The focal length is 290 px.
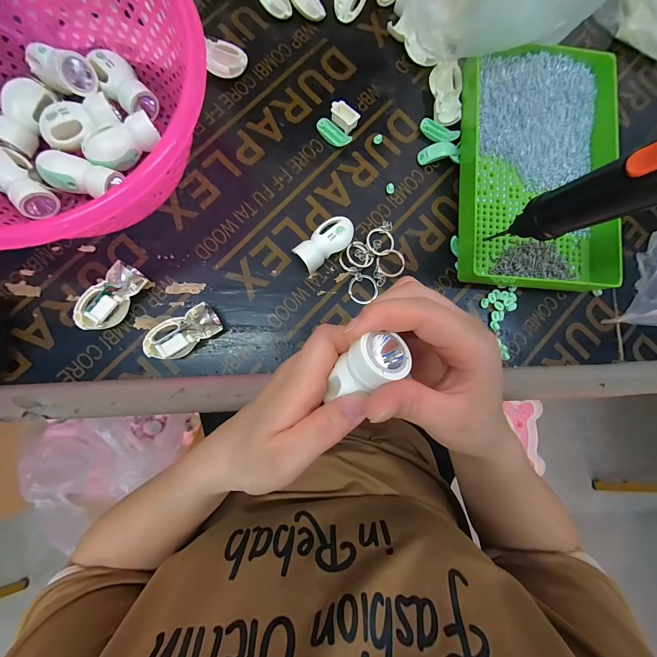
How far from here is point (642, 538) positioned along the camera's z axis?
105.4 cm

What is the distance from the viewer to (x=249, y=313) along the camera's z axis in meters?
0.284

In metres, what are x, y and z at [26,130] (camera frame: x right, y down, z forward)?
(-0.272, -0.178, 0.257)

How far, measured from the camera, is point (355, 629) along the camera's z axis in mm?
163

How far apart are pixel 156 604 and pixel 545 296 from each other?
0.424 m

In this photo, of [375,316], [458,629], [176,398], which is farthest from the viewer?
[176,398]

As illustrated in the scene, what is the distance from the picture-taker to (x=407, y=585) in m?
0.186

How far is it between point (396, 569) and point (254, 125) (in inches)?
16.01

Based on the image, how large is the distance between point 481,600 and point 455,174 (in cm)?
36.2

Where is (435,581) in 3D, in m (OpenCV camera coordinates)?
(0.070, 0.166, 0.188)

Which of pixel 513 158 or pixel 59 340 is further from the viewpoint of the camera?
pixel 513 158

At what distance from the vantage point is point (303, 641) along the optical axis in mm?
161

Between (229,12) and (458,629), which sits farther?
(229,12)

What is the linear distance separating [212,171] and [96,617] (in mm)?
371

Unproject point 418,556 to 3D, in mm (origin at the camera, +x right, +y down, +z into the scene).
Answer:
(63, 159, 199)

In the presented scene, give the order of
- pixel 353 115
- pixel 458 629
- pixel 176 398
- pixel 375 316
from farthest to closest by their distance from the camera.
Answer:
1. pixel 353 115
2. pixel 176 398
3. pixel 458 629
4. pixel 375 316

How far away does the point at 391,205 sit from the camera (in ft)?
0.993

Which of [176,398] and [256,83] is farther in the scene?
[256,83]

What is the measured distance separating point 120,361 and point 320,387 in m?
0.220

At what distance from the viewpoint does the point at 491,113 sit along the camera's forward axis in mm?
299

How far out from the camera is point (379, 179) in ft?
0.997

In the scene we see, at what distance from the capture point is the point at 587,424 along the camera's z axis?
104.7 cm

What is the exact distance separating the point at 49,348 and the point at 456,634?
38.2cm
